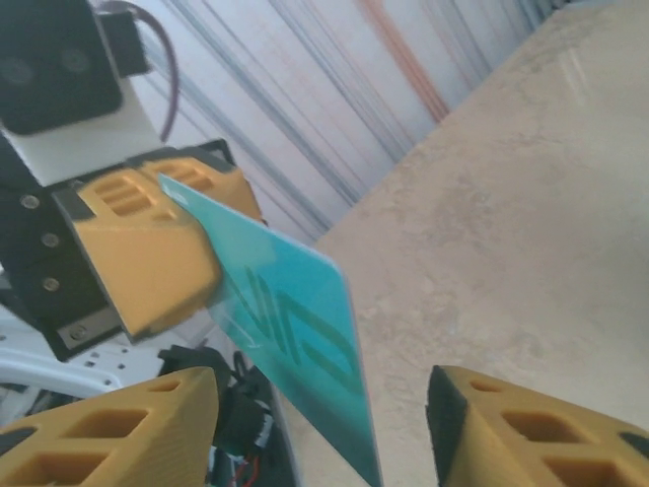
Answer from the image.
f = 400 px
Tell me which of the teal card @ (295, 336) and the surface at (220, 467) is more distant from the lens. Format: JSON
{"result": "surface at (220, 467)"}
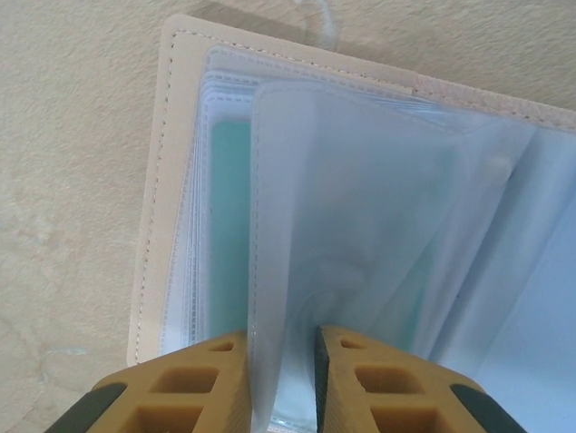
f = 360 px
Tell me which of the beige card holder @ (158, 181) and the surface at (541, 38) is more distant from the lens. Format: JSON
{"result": "beige card holder @ (158, 181)"}
